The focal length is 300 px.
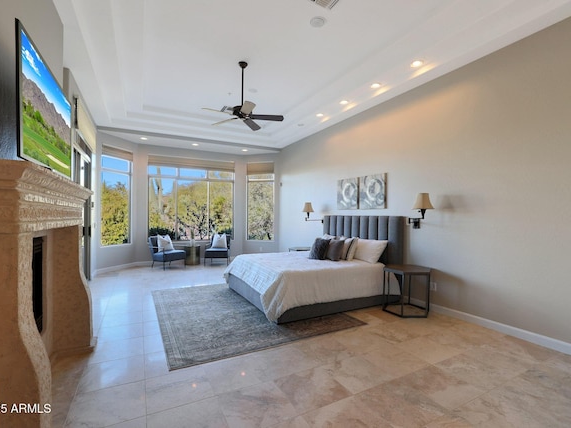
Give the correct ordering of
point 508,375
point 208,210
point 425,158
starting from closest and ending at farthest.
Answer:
point 508,375 < point 425,158 < point 208,210

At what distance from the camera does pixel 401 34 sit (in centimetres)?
338

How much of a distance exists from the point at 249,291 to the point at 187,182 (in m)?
4.95

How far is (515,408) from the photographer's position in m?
2.01

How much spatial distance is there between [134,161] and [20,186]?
6860 millimetres

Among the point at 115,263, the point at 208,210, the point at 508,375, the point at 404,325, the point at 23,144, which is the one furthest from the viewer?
the point at 208,210

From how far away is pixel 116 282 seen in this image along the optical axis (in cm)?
578

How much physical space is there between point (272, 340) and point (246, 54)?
3.60 m

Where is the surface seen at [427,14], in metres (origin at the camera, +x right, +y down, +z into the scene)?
(1.48, -2.08, 3.03)

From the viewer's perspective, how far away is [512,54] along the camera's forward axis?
323cm

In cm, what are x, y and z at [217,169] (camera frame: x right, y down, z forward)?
(-194, -128, 865)

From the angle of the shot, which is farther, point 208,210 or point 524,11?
point 208,210

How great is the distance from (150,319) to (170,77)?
356cm

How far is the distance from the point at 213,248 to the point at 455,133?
19.7ft

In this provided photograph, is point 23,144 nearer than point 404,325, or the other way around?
point 23,144

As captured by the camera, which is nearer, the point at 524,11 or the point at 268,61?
the point at 524,11

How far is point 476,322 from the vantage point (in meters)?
3.56

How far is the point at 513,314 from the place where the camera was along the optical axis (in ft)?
10.5

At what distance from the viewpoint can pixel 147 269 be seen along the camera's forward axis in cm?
709

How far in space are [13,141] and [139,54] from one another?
2.32m

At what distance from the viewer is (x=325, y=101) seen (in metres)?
5.30

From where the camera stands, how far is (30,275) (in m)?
1.60

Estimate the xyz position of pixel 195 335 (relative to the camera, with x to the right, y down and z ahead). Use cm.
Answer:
(-98, 133, 331)
